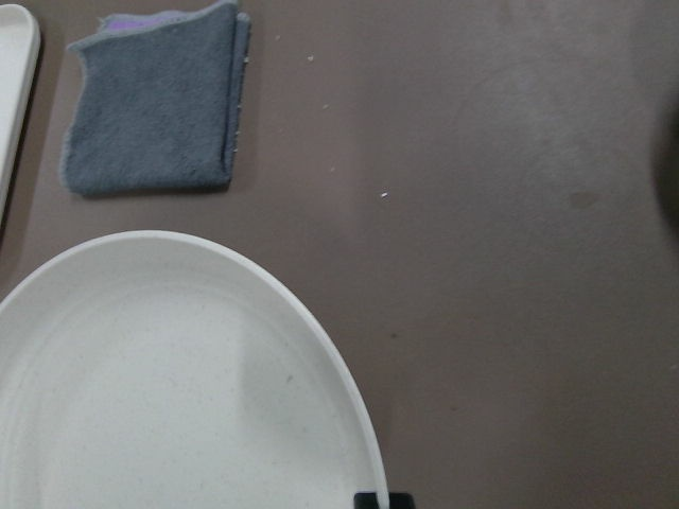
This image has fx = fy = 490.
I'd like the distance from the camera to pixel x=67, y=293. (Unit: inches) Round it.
Its depth is about 8 in.
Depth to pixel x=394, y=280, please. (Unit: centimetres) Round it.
Somewhere near 25 cm.
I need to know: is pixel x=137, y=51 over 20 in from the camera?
No
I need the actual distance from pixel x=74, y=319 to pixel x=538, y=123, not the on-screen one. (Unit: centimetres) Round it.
approx 24 cm
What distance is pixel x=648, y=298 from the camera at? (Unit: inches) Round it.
Estimated at 9 in.
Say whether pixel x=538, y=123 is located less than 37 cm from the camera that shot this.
Yes
